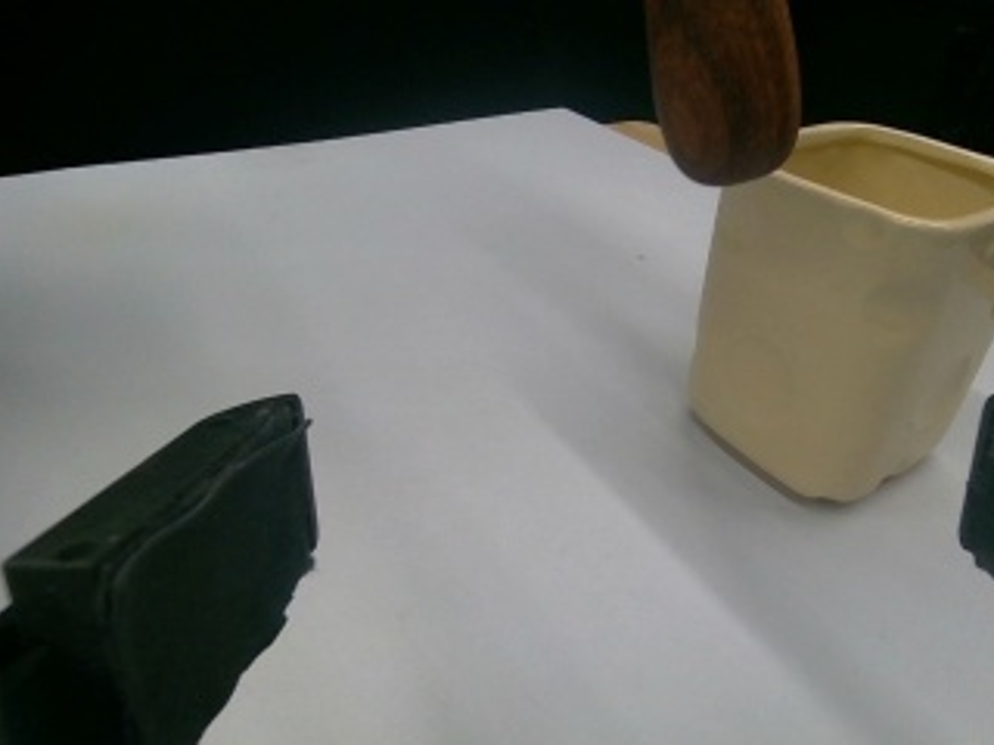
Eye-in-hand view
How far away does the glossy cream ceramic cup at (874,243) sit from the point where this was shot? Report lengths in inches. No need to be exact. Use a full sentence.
The glossy cream ceramic cup at (874,243) has a depth from the camera of 7 in.
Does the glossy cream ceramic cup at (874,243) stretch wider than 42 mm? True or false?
True.
